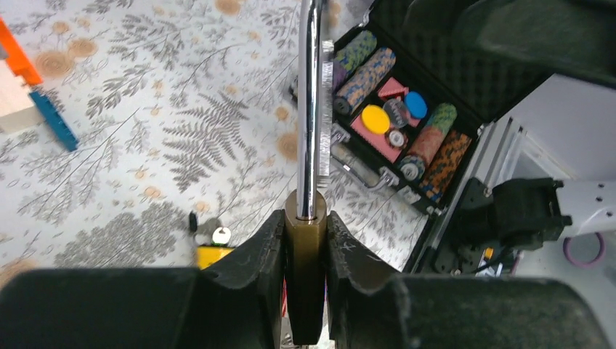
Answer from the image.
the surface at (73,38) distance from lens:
401 mm
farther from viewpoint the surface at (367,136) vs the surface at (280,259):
the surface at (367,136)
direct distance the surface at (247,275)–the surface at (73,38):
484 mm
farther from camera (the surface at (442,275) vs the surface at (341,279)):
the surface at (341,279)
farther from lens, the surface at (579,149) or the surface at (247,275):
the surface at (579,149)
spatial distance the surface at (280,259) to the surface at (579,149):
782 mm
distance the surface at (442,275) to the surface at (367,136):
460 mm
